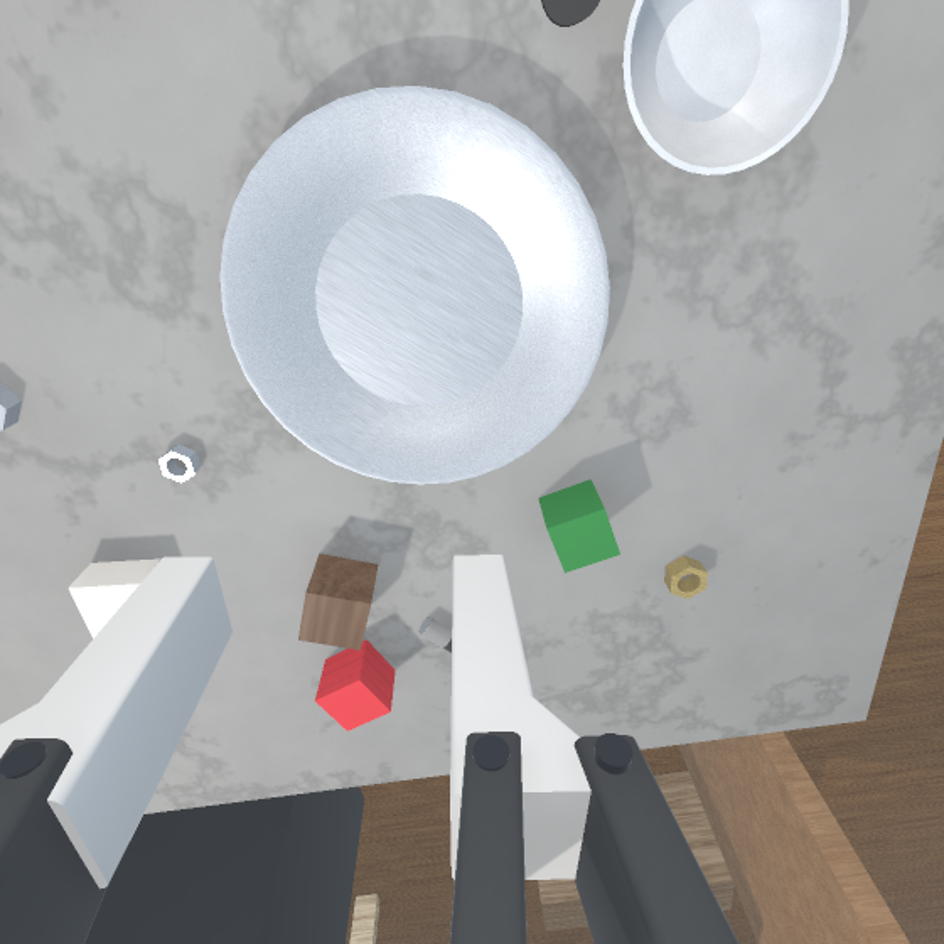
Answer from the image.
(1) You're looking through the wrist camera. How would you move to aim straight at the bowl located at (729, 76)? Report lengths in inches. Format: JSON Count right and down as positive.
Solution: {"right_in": 6.1, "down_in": -4.5}
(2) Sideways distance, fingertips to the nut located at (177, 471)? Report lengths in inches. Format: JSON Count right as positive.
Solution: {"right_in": -6.0}
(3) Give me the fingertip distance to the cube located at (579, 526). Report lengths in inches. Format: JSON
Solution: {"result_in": 9.8}
